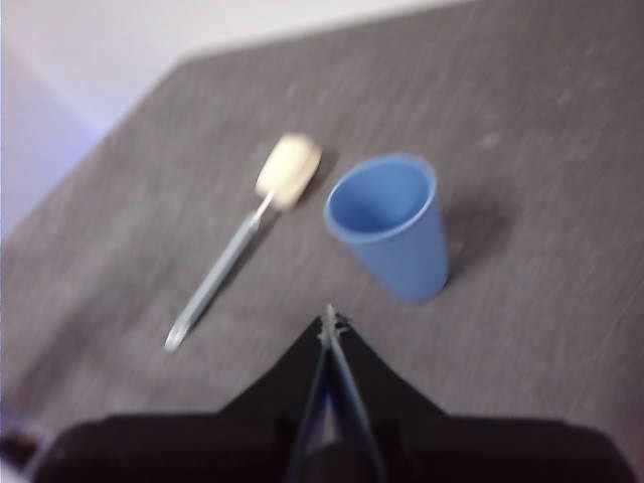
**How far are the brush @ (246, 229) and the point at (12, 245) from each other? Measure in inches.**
19.4

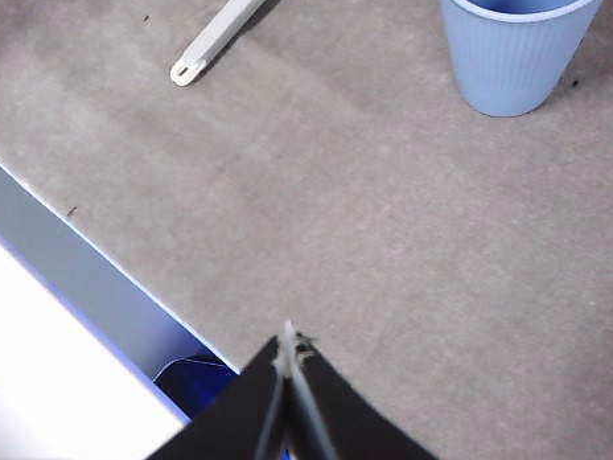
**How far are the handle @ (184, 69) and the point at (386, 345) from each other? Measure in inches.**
9.4

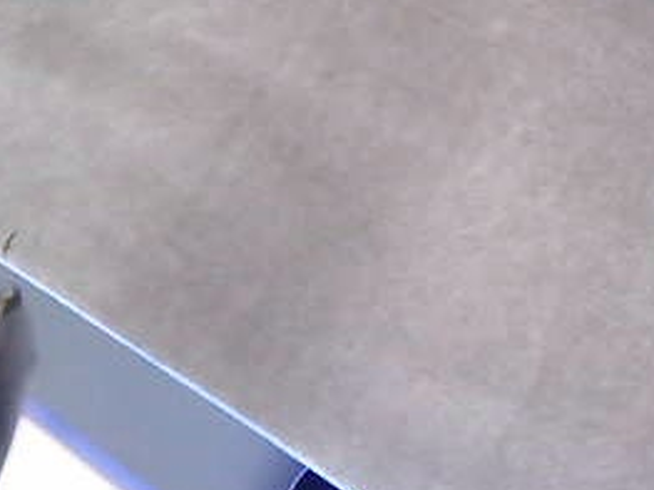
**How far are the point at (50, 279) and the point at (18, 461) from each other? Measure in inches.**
2.6

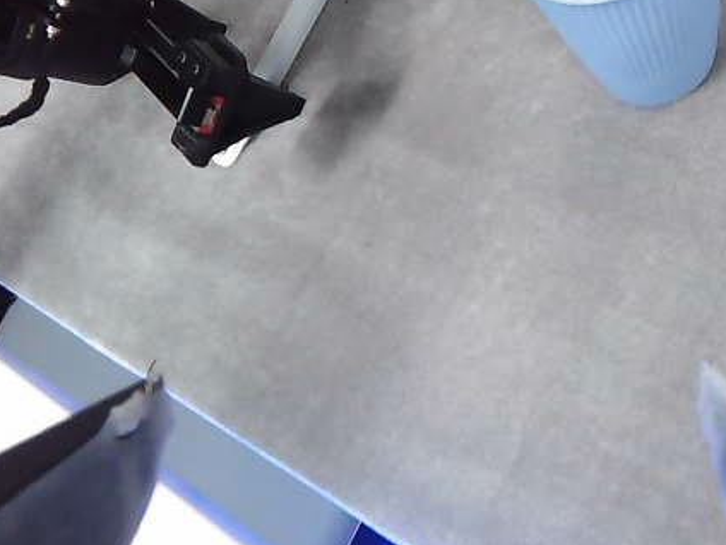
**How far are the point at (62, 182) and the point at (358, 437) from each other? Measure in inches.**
11.6

